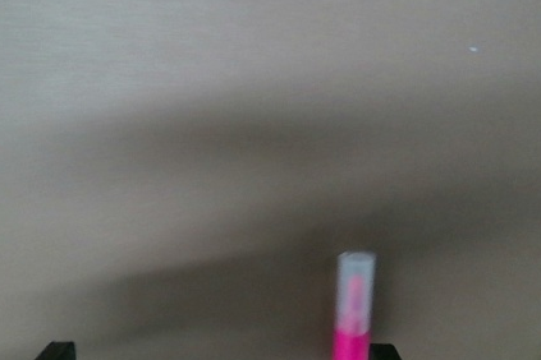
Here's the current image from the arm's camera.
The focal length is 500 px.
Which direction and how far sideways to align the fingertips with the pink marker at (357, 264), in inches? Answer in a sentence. The left/right displacement of the pink marker at (357, 264) relative to the tool tip is 2.2 inches to the right.
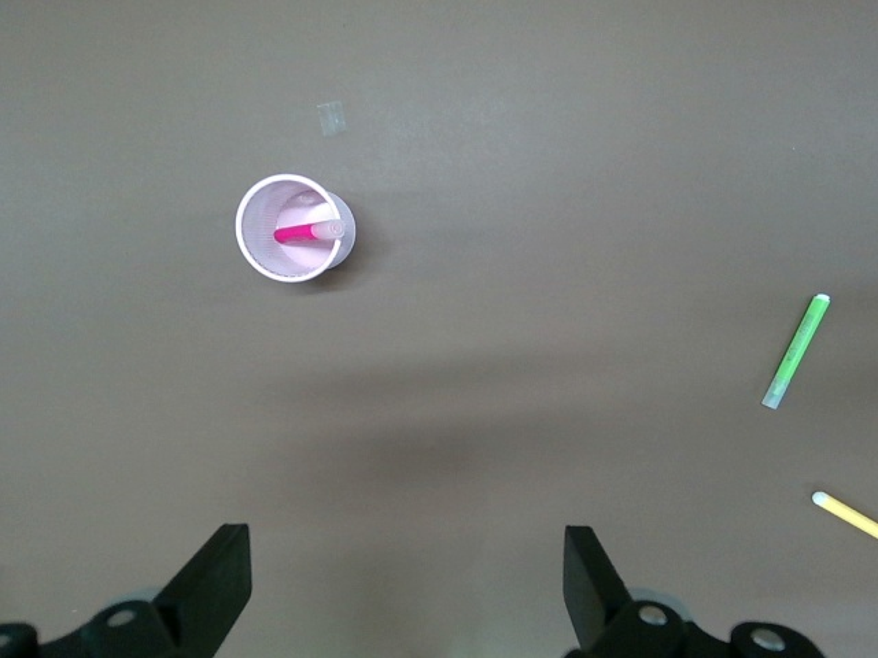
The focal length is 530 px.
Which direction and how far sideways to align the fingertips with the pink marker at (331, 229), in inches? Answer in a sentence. The left/right displacement of the pink marker at (331, 229) relative to the tool tip is 3.3 inches to the left.
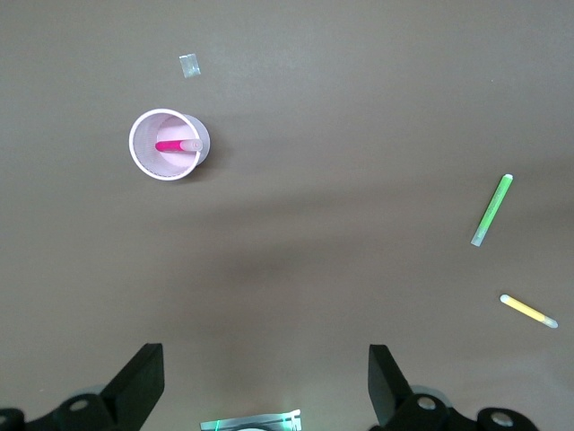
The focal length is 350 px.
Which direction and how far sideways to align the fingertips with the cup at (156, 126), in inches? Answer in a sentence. The left/right displacement of the cup at (156, 126) relative to the tool tip is 7.2 inches to the left.
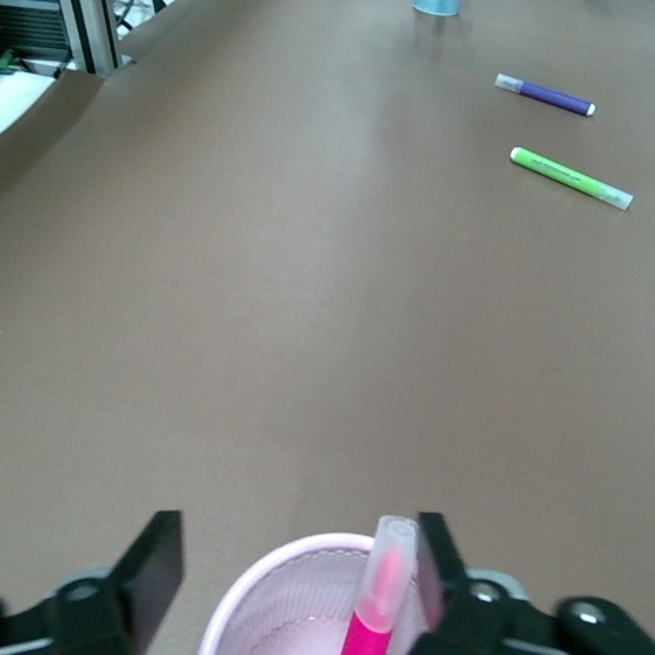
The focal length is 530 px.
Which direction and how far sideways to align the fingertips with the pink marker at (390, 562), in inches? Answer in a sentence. The left/right displacement of the pink marker at (390, 562) relative to the tool tip is 1.2 inches to the right.
